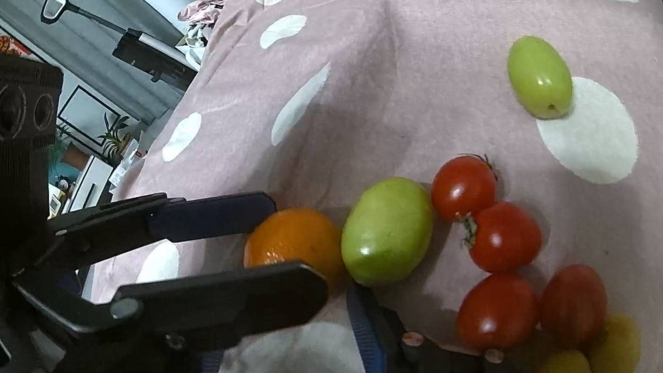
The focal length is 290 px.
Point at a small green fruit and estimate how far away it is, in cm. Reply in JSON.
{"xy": [386, 233], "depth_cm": 9.6}
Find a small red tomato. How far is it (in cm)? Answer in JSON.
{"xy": [500, 312], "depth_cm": 6.8}
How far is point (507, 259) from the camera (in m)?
0.075
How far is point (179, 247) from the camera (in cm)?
21.7
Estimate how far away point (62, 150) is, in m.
1.566
